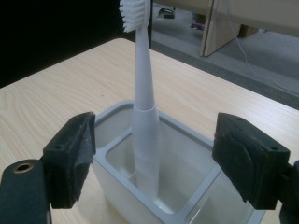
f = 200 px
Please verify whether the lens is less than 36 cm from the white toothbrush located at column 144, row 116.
Yes.

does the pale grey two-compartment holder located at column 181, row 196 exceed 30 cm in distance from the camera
No.

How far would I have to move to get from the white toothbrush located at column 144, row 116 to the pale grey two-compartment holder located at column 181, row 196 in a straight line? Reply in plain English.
It's about 14.3 cm.

